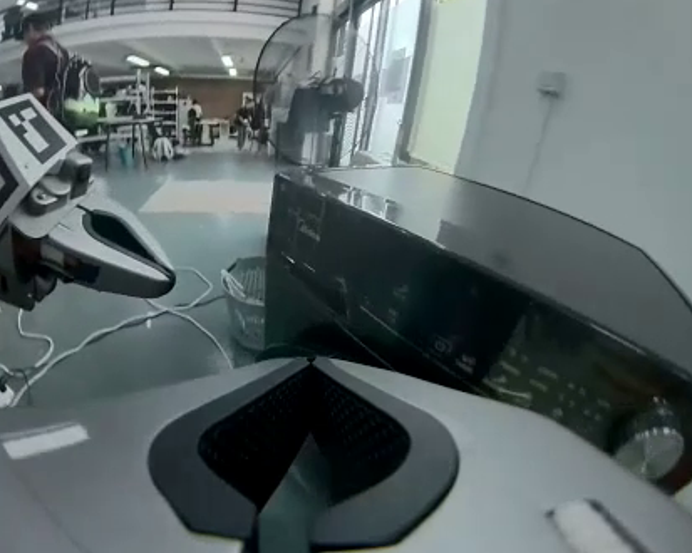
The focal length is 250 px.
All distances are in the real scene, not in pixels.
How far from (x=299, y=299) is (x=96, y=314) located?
1244 mm

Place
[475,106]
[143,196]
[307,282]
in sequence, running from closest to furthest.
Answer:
[307,282], [475,106], [143,196]

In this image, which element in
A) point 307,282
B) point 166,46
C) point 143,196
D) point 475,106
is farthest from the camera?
point 166,46

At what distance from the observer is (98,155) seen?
2.998 m

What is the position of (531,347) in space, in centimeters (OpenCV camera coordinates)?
(13.1, 5.3, 16.0)

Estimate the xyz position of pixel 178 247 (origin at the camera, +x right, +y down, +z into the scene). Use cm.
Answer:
(-111.9, -17.1, 146.9)

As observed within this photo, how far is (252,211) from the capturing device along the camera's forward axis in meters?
2.123

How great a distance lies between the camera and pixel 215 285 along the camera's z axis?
1276 mm

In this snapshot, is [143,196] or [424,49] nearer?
[424,49]

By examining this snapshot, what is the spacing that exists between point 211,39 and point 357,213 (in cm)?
474.0

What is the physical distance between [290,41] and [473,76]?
3262 mm

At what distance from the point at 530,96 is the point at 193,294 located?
5.731 feet

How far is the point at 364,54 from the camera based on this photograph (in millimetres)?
2207

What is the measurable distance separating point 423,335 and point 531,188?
35.94 inches

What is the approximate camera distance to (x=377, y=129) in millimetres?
2301

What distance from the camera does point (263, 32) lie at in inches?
104.44

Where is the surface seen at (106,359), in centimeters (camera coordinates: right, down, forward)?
(-94.3, 37.6, 75.3)

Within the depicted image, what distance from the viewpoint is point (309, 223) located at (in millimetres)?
297

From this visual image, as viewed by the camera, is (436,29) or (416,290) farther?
(436,29)

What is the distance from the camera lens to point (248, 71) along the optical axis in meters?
3.476

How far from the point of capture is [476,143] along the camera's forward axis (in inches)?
38.32

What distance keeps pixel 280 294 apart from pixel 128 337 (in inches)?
38.61

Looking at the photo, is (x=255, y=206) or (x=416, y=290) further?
(x=255, y=206)
